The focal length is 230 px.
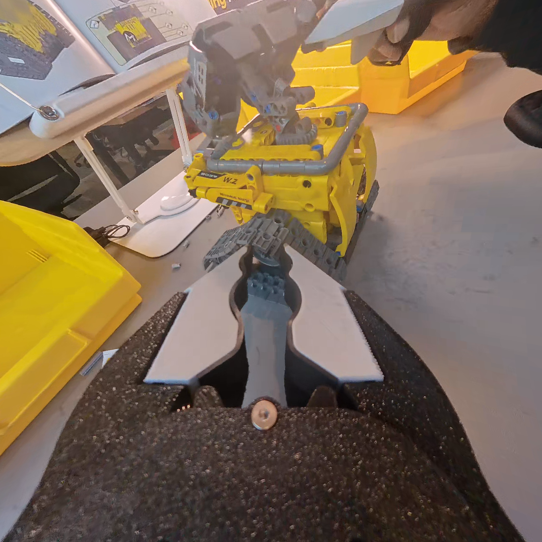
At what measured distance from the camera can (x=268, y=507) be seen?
0.130 feet

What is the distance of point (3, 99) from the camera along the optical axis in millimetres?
183

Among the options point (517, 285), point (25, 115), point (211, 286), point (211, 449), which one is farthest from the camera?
point (25, 115)

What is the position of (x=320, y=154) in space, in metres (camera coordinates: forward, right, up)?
(0.137, 0.030, 0.070)

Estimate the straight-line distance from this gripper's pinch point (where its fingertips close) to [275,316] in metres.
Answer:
0.074

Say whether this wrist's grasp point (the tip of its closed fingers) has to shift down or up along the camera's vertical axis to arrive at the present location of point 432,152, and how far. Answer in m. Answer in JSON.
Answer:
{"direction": "up", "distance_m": 0.138}

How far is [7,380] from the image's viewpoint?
0.167 meters

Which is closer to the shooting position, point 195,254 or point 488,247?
point 488,247

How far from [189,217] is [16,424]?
27.2cm

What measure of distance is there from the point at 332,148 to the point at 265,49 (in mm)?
68

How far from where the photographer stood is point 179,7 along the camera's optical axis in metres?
0.269

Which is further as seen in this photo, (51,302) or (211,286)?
(51,302)

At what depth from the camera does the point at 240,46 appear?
12.2 centimetres

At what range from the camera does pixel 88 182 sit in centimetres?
271.2

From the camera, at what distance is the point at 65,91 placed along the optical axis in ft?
0.657

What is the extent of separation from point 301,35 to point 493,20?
204mm

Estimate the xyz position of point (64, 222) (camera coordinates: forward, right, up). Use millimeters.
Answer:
(196, -178, 41)

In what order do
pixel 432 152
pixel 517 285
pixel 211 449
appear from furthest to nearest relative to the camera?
pixel 432 152 > pixel 517 285 > pixel 211 449

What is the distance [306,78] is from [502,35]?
0.306 meters

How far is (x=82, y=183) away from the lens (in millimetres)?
2721

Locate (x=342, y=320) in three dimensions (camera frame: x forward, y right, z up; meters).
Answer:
(0.082, 0.026, -0.018)

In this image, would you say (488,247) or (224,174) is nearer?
(224,174)

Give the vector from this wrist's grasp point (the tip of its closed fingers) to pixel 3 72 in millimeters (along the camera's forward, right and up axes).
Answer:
(30, -214, 145)

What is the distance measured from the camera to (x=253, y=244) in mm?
145

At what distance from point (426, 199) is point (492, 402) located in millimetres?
193

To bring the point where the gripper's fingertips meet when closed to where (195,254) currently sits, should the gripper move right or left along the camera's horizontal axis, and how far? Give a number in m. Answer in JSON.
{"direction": "left", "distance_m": 0.095}

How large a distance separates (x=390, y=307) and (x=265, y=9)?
208mm
